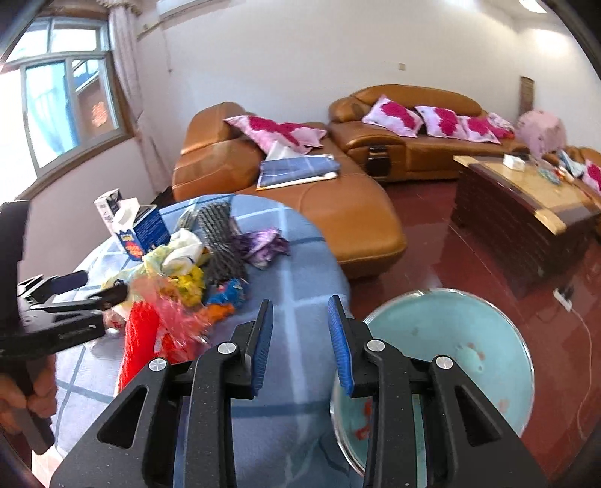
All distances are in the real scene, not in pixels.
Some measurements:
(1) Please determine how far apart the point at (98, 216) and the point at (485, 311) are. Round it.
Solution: I get 215 centimeters.
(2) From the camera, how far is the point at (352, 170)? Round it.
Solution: Its depth is about 110 centimeters.
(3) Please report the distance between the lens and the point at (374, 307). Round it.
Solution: 93 centimeters or so.
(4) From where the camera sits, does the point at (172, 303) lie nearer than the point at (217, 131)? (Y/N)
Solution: Y
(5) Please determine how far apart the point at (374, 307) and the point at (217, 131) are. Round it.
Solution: That's roughly 123 centimeters.
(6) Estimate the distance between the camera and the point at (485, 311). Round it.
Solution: 19 centimeters.
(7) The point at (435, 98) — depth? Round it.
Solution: 180 centimeters from the camera.
